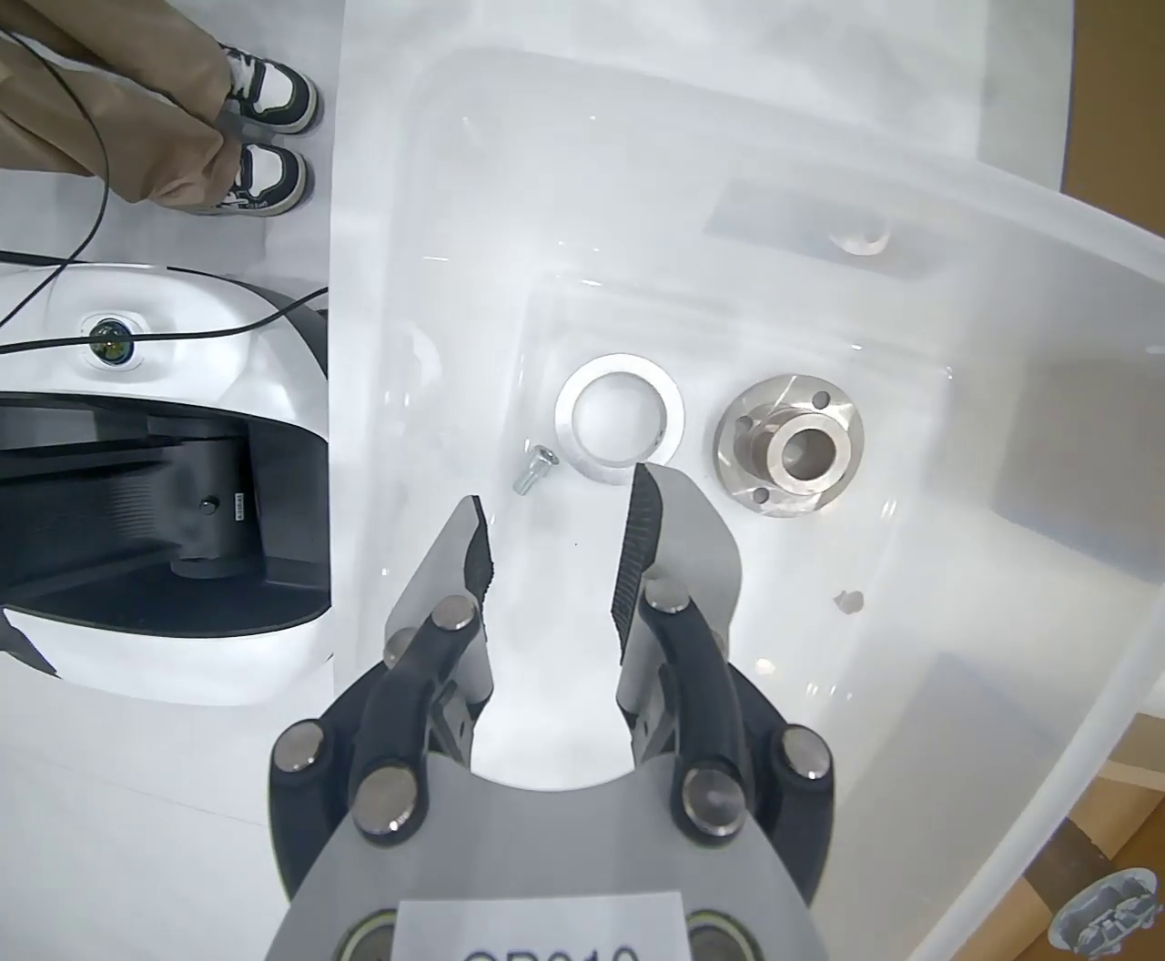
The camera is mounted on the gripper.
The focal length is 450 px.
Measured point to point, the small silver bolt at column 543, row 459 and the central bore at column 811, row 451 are 11.0 cm apart.
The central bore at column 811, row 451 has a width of 2.0 cm.
